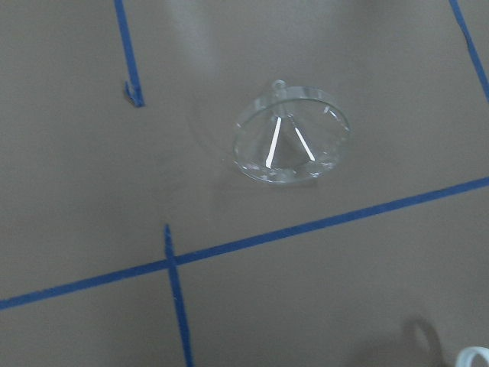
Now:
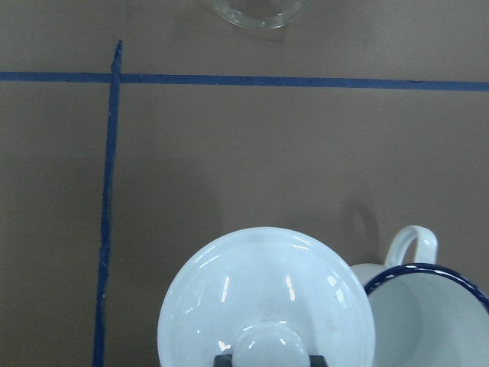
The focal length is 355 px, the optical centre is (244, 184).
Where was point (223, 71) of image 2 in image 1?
[269, 228]
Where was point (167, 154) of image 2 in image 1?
[241, 323]
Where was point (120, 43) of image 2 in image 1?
[167, 226]
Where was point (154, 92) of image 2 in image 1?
[212, 265]
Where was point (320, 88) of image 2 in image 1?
[360, 220]
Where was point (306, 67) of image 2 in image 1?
[341, 204]
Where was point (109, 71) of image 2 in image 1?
[164, 257]
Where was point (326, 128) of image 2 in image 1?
[376, 257]
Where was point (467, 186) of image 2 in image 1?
out of view
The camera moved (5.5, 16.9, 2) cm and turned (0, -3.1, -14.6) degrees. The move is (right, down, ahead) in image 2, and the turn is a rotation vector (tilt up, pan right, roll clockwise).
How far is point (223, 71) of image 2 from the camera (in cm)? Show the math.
Same point in image 1: (269, 228)
Lens distortion: small
Corrected for the turn = (269, 228) rotated by (0, 3.1, 14.6) degrees = (276, 236)
Disparity in y = 236 - 71 = 165 px
Pixels from centre = 236 - 184 = 52 px
Depth = (focal length * move down - pixels from centre * move ahead) / disparity = (355 * 16.9 - 52 * 2) / 165 = (5999.5 - 104) / 165 = 5895.5 / 165 = 35.7 cm
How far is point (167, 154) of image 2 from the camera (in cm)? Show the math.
Same point in image 1: (241, 323)
Lens distortion: small
Corrected for the turn = (241, 323) rotated by (0, 3.1, 14.6) degrees = (225, 320)
Disparity in y = 320 - 154 = 166 px
Pixels from centre = 320 - 184 = 136 px
Depth = (focal length * move down - pixels from centre * move ahead) / disparity = (355 * 16.9 - 136 * 2) / 166 = (5999.5 - 272) / 166 = 5727.5 / 166 = 34.5 cm
